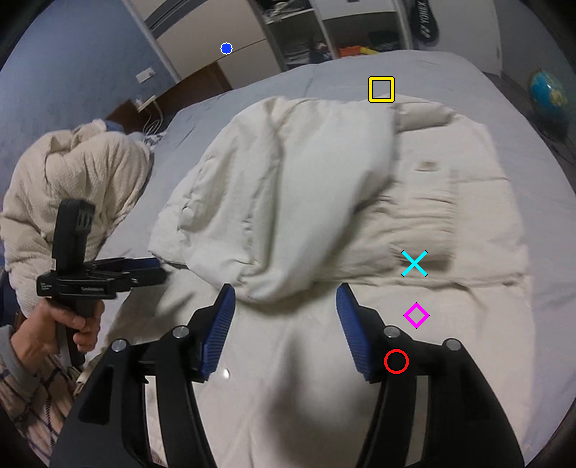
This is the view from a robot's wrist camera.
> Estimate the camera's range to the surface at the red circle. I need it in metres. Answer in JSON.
{"answer_m": 0.057}
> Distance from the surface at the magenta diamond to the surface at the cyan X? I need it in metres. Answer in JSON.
{"answer_m": 0.043}
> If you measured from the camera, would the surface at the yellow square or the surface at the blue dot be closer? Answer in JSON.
{"answer": "surface at the yellow square"}
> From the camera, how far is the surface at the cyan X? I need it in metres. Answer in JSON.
{"answer_m": 0.159}
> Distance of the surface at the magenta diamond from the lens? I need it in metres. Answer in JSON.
{"answer_m": 0.146}
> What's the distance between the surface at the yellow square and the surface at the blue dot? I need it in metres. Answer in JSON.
{"answer_m": 1.340}
